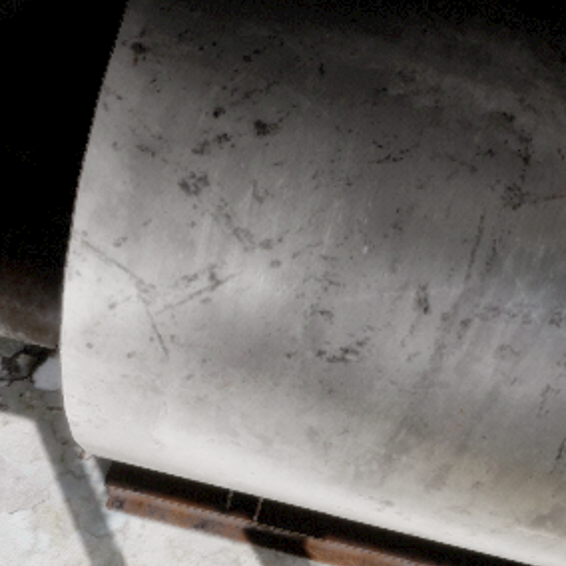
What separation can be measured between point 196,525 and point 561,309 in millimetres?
3145

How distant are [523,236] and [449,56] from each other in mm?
729

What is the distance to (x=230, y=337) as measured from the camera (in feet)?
8.26

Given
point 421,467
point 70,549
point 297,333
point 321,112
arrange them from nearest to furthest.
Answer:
1. point 321,112
2. point 297,333
3. point 421,467
4. point 70,549

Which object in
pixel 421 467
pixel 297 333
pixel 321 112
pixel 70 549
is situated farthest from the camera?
pixel 70 549

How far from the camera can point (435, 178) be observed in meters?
2.28

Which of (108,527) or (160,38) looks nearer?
(160,38)

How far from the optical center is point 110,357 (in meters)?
2.65

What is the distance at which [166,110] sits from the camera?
2307 millimetres

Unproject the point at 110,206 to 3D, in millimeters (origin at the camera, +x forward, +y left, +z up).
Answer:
(2378, 634, 295)

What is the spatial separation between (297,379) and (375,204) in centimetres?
77

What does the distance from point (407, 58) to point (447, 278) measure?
2.74ft

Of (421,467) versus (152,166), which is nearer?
(152,166)

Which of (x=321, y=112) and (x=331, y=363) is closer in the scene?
(x=321, y=112)

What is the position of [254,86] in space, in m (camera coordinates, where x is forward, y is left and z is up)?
(2.31, 0.10, 0.73)

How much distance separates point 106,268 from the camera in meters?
2.46

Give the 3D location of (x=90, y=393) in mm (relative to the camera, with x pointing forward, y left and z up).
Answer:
(2824, 816, -458)

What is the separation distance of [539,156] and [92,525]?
3742mm

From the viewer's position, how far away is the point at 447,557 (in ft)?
14.1

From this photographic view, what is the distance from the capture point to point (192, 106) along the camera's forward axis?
230 cm

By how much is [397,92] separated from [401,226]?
50cm

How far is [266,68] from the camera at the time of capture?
2.31 meters

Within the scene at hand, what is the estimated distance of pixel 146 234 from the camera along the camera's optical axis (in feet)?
7.87
